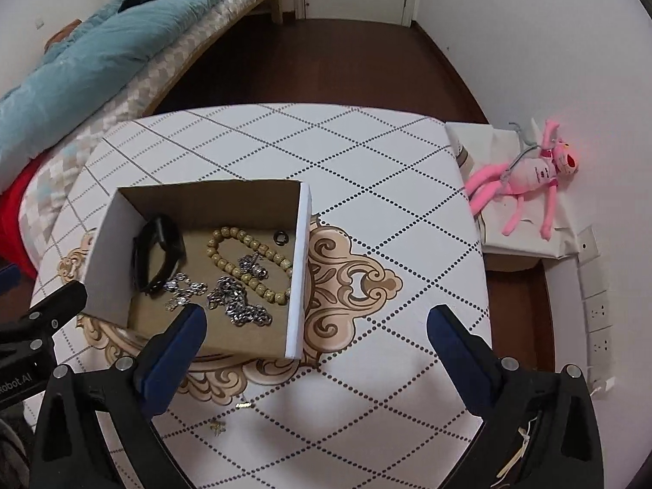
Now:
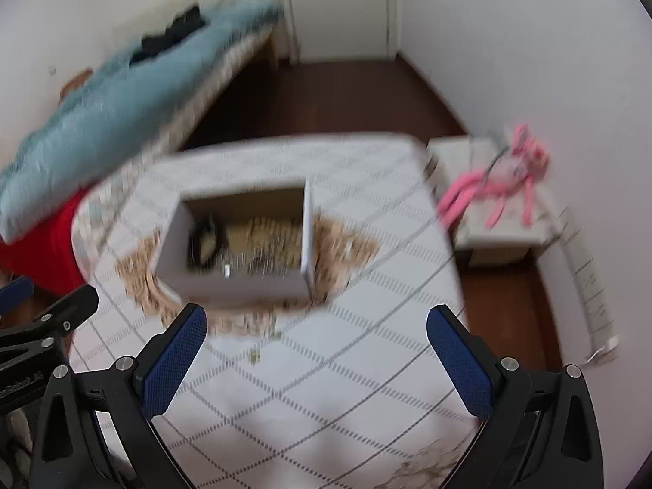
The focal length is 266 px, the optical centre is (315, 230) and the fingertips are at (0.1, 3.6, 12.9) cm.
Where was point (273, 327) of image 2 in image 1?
[243, 392]
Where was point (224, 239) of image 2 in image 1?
[180, 251]
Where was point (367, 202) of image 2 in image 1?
[387, 209]
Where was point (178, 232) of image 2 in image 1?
[115, 238]
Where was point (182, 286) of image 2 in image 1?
[120, 319]
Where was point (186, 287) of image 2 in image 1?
[126, 320]
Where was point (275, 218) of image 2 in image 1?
[254, 223]
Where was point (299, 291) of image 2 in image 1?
[281, 345]
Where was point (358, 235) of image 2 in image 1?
[372, 259]
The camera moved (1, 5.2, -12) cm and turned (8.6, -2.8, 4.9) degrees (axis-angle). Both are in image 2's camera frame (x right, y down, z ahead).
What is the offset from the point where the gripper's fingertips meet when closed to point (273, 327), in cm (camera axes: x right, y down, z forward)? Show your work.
In image 1: (243, 392)
Lens distortion: too large to triangulate
Depth ≈ 28.0 cm
Right of the camera ≈ -4.7 cm
Down from the camera ≈ 10.7 cm
From the fingertips = (right, down, depth) − fingertips = (-4.7, 10.7, 28.0) − (0.1, 3.6, 12.9) = (-4.8, 7.1, 15.1) cm
Between the fingers? no
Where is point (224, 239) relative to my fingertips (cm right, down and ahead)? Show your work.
In image 1: (180, 251)
Lens distortion: large, but it mostly cancels out here
Corrected for the turn = (180, 251) rotated by (-8.6, 2.8, -4.9) degrees = (197, 302)
Disparity in y = 302 − 239 = 63 px
Pixels from centre = 302 − 230 = 72 px
Depth = (focal length × move down − pixels from centre × move ahead) ÷ disparity = (266 × 5.2 − 72 × (-12)) ÷ 63 = (1383.2 − (-864)) ÷ 63 = 2247.2 ÷ 63 = 35.7 cm
Right of the camera ≈ -12.7 cm
Down from the camera ≈ 1.1 cm
From the fingertips = (right, down, depth) − fingertips = (-12.7, 1.1, 35.7) − (0.1, 3.6, 12.9) = (-12.8, -2.5, 22.8) cm
Between the fingers? no
